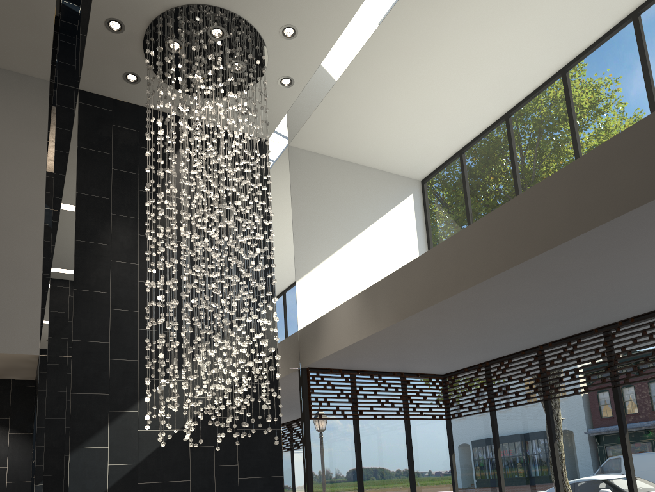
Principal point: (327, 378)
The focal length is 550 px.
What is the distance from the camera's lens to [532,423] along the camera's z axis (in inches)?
262

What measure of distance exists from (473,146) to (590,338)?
3.39 meters

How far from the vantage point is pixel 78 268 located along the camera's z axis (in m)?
5.91

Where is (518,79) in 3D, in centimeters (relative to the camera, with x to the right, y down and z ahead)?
(228, -357, 659)

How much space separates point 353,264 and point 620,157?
4634 mm

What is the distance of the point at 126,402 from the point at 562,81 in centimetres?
616

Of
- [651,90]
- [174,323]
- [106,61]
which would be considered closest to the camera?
[174,323]

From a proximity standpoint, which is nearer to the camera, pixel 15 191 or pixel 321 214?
pixel 15 191

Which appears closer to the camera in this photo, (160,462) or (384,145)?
(160,462)

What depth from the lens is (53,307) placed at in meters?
5.71

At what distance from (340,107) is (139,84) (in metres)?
2.39

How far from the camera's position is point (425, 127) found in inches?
290

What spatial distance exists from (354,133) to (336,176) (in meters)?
0.66

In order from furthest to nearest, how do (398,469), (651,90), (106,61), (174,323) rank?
1. (398,469)
2. (106,61)
3. (651,90)
4. (174,323)

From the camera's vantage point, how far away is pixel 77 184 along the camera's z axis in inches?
239

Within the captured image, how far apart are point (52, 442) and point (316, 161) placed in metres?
5.03

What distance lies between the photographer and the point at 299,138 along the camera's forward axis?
7.44m

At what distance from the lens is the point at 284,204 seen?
24.1ft

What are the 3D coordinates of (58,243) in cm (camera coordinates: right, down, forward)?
(-286, -144, 586)

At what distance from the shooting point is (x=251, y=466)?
6415 mm

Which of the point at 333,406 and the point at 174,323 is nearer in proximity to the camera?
the point at 174,323

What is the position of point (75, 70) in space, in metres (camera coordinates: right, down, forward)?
(-2.76, -3.36, 6.02)

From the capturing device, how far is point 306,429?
6782 mm
